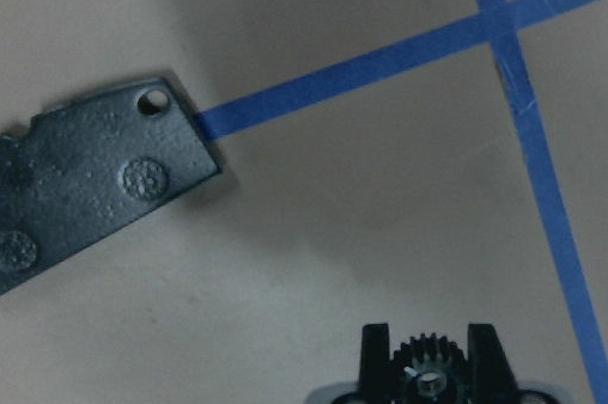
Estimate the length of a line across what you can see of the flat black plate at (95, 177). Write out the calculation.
Physical size ≈ 4.0 cm
Edge pixels: (44, 111), (111, 233)
Size in pixels = √((111 − 44)² + (233 − 111)²) = 139 px
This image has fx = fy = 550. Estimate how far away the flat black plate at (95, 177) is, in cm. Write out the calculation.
Distance = focal length × physical size / size in pixels = 550 × 4.0 / 139 = 15.8 cm
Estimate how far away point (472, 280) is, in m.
0.206
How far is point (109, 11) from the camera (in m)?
0.166
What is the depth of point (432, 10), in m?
0.182
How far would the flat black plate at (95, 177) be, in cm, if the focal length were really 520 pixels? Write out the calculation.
Distance = focal length × physical size / size in pixels = 520 × 4.0 / 139 = 15.0 cm
